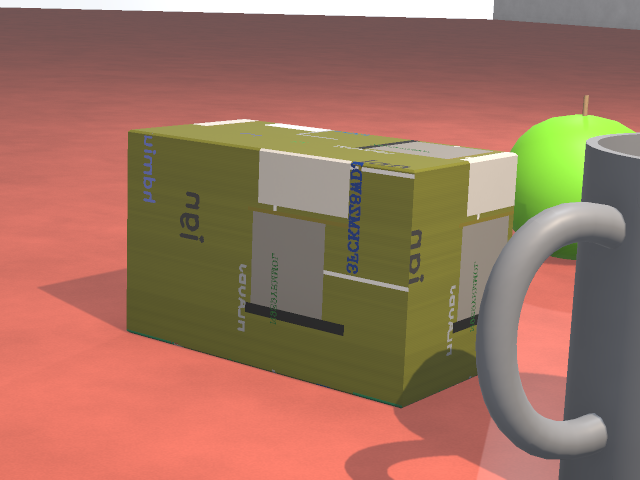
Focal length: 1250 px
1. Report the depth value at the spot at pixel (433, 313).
approx. 0.409 meters
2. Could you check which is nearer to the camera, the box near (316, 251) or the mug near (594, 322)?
the mug
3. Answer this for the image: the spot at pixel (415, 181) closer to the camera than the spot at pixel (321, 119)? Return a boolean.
true
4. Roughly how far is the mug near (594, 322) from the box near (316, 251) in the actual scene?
approx. 0.121 meters
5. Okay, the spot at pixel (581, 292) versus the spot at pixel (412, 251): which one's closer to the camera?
the spot at pixel (581, 292)
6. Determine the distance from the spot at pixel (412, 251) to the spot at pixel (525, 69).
approx. 1.846 meters
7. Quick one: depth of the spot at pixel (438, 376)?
approx. 0.418 meters
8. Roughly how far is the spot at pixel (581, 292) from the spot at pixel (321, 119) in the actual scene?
approx. 0.939 meters
